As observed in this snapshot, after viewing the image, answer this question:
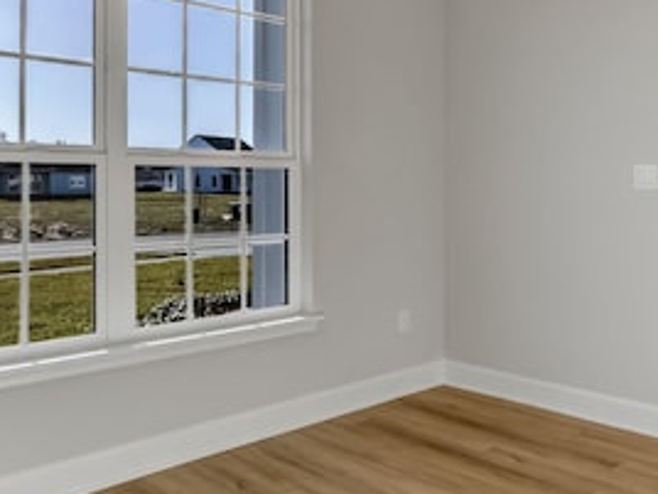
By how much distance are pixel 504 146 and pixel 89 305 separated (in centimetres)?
221

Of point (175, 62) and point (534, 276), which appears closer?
point (175, 62)

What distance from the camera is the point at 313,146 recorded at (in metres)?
3.59

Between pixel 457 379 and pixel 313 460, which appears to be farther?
pixel 457 379

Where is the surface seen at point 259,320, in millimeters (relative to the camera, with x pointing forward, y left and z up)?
(3507, 304, -333)

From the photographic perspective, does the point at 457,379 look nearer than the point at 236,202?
No

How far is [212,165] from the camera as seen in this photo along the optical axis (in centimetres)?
332

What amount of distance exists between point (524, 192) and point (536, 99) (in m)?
0.51

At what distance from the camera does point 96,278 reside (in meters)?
3.03

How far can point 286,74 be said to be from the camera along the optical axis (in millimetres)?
3527

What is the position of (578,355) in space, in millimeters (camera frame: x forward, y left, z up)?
(3592, -1293, -554)

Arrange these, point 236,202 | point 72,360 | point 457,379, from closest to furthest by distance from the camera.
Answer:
point 72,360 → point 236,202 → point 457,379

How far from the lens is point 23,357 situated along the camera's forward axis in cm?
286

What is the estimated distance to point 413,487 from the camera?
2873 mm

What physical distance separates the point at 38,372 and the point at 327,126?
1.68m

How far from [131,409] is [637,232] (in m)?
2.37

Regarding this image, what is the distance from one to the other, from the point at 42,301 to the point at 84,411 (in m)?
0.45

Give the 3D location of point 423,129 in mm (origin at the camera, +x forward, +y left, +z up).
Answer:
(4083, -563, 693)

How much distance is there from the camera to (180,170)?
10.6ft

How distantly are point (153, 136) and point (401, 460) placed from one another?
173 cm

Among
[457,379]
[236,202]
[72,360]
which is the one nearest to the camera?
[72,360]

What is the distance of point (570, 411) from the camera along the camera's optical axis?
361 centimetres

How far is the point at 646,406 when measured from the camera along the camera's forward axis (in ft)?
10.8
